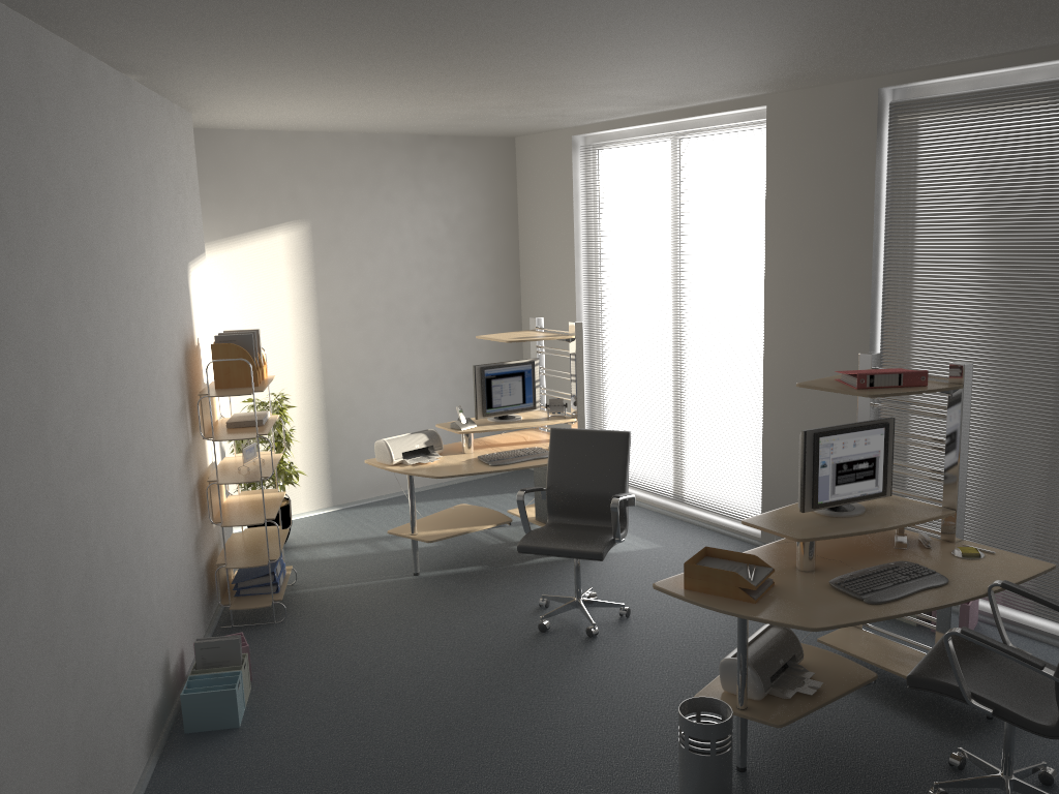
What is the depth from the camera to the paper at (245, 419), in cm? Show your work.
Edges: (227, 421), (268, 418)
Real size across the view ≈ 25.2 cm
Size in pixels = √((268 - 227)² + (421 - 418)²) = 41 px
Focal length ≈ 920 px
Distance from the camera = focal length × real size / size in pixels = 920 × 25.2 / 41 = 565.5 cm
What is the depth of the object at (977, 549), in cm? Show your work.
Edges: (961, 547), (995, 552)
Real size across the view ≈ 15.4 cm
Size in pixels = √((995 - 961)² + (552 - 547)²) = 34 px
Distance from the camera = focal length × real size / size in pixels = 920 × 15.4 / 34 = 416.7 cm
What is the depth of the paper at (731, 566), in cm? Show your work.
Edges: (697, 563), (766, 577)
Real size across the view ≈ 29.3 cm
Size in pixels = √((766 - 697)² + (577 - 563)²) = 70 px
Distance from the camera = focal length × real size / size in pixels = 920 × 29.3 / 70 = 385.1 cm
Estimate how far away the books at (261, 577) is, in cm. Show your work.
Edges: (233, 586), (285, 573)
Real size across the view ≈ 32.8 cm
Size in pixels = √((285 - 233)² + (586 - 573)²) = 54 px
Distance from the camera = focal length × real size / size in pixels = 920 × 32.8 / 54 = 558.8 cm
